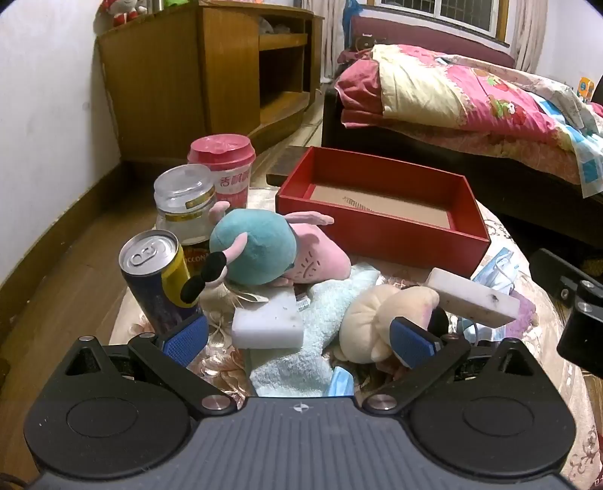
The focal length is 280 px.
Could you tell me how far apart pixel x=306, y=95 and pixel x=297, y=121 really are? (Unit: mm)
296
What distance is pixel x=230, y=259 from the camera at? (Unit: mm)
204
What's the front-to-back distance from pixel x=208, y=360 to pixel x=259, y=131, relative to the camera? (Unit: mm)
766
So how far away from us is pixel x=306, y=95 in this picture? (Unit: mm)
1433
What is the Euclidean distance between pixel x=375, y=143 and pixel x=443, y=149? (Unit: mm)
160
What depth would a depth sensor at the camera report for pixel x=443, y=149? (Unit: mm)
557
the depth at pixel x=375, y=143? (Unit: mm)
589
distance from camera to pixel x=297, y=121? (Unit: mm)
1284
